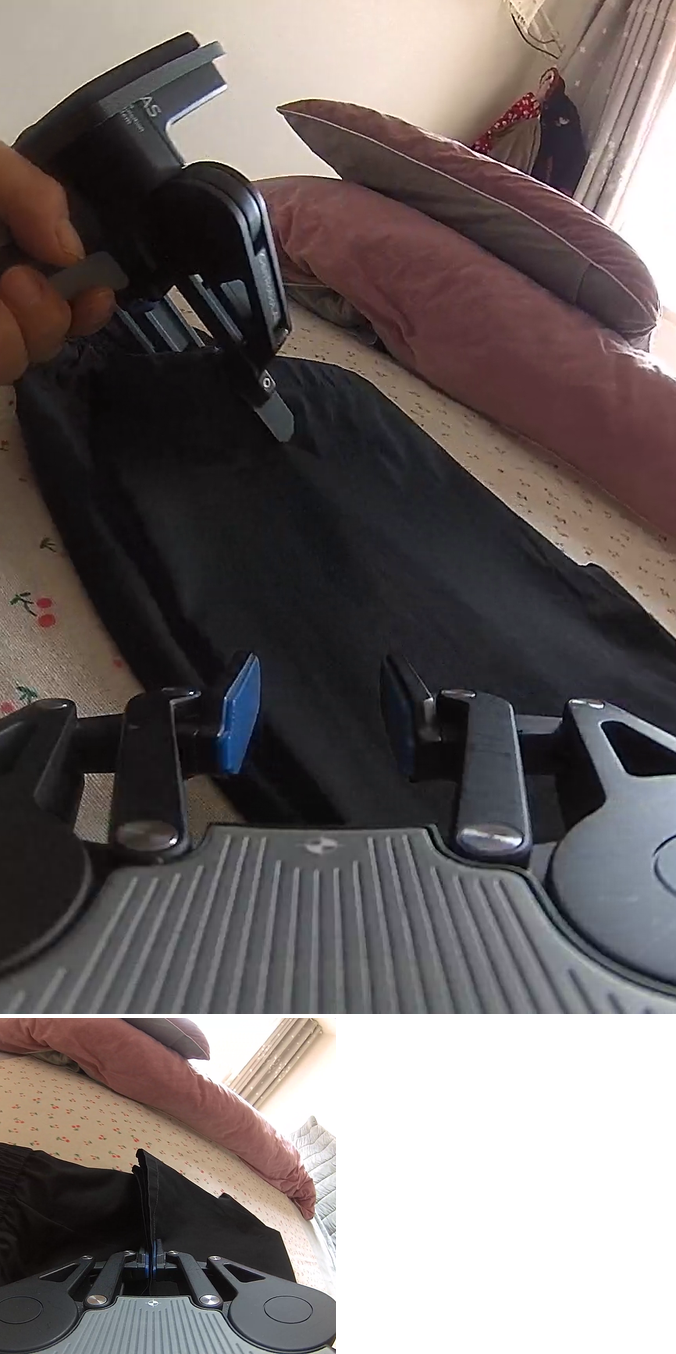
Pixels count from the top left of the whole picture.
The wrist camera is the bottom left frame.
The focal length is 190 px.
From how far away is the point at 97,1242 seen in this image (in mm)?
151

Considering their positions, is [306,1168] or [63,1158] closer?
[63,1158]

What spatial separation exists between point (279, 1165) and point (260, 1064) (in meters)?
1.989

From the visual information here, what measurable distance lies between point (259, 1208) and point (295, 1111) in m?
2.075

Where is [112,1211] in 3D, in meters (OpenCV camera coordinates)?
(-0.051, 0.023, 0.171)

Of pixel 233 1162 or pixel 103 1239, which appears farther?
pixel 233 1162

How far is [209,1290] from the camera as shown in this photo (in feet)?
0.211

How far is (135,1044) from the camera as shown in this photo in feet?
1.250

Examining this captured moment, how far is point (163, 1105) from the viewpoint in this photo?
1.598 feet

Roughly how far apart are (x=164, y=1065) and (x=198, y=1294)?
501mm

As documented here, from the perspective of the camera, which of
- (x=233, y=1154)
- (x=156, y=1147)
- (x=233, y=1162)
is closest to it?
(x=156, y=1147)

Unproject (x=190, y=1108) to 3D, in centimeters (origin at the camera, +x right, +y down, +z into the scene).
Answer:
(6.4, -21.1, 49.6)

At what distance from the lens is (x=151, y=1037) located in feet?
1.505

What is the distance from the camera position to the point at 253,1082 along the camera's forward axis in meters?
2.096

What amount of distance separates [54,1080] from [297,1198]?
119.7 centimetres

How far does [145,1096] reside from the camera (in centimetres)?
46.1

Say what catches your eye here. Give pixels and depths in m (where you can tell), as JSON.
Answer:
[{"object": "cherry-print sheet", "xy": [50, 1108], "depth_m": 0.261}, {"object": "black pants", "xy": [76, 1203], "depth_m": 0.155}, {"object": "long pink duvet", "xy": [179, 1082], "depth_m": 0.451}, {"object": "grey pillow", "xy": [171, 1033], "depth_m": 0.442}, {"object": "grey quilted blanket", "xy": [334, 1173]}]

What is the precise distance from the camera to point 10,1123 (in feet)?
0.630
